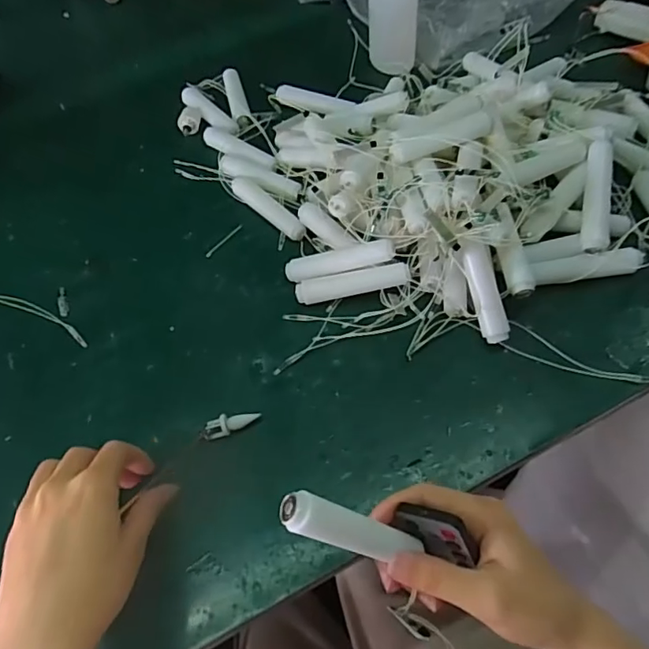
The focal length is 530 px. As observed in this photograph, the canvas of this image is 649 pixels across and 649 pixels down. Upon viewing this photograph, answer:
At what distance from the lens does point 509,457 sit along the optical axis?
347mm

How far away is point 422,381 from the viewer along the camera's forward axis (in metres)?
0.386

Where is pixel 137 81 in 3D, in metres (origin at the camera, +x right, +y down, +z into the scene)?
(-0.215, -0.280, 0.613)

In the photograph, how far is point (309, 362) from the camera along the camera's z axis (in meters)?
0.401

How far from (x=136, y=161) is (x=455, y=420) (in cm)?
40.7

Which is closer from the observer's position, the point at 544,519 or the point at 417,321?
the point at 417,321

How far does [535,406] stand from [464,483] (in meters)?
0.074

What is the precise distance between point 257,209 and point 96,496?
28.2cm

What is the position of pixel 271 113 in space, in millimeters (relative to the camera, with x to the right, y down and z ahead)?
(-54, -217, 547)

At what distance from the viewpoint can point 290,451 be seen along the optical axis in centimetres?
36.2

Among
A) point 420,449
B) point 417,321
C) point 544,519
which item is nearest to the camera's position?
point 420,449

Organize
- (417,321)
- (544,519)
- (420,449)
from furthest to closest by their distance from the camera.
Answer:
(544,519) → (417,321) → (420,449)

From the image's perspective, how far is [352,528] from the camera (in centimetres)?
27.3

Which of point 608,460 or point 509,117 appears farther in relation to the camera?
point 608,460

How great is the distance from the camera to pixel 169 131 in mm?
552

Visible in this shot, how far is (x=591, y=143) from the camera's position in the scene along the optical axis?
413 mm

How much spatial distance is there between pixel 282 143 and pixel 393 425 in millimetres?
296

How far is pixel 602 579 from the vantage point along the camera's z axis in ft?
2.325

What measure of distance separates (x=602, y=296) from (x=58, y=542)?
0.395 m

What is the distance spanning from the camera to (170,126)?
55.5 cm

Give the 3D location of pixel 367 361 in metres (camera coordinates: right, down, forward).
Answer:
(0.032, 0.028, 0.397)

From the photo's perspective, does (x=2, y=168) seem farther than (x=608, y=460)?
No

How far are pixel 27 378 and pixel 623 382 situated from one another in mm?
445
